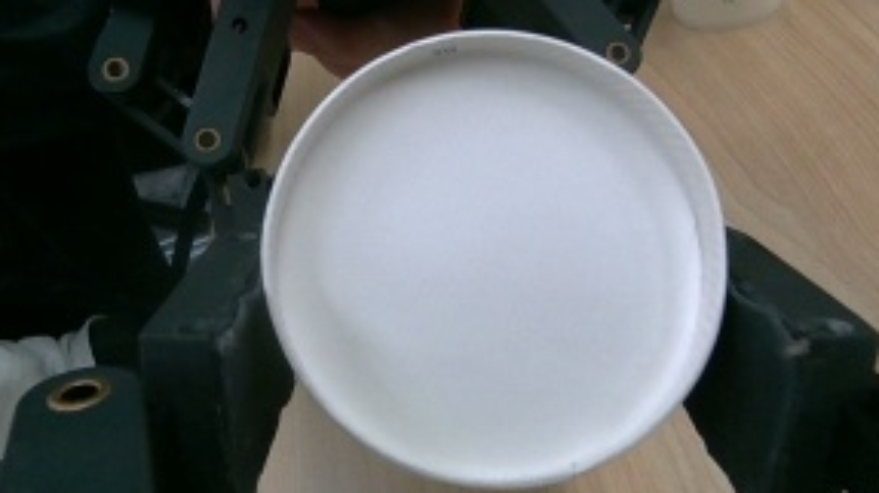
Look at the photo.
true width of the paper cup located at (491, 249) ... 0.051 meters
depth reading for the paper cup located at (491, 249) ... 0.077 meters
